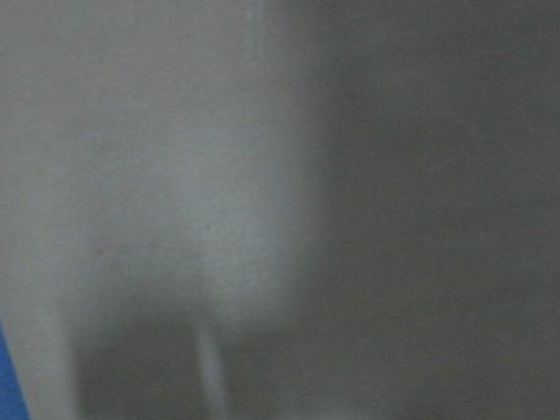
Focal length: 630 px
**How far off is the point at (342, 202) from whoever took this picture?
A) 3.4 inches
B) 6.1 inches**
B) 6.1 inches

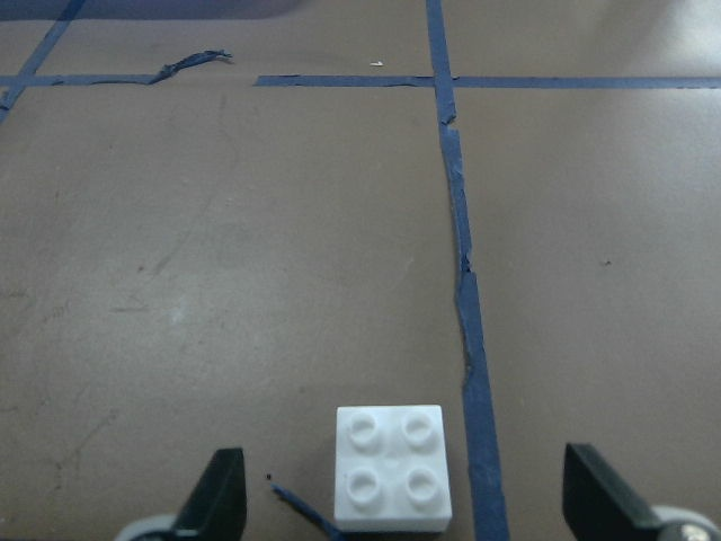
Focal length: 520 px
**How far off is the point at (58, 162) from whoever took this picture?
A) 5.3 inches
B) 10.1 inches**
B) 10.1 inches

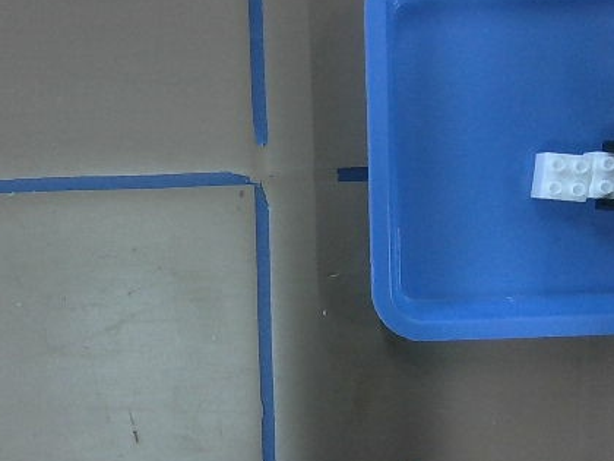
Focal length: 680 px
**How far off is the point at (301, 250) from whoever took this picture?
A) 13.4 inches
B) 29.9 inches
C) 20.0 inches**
C) 20.0 inches

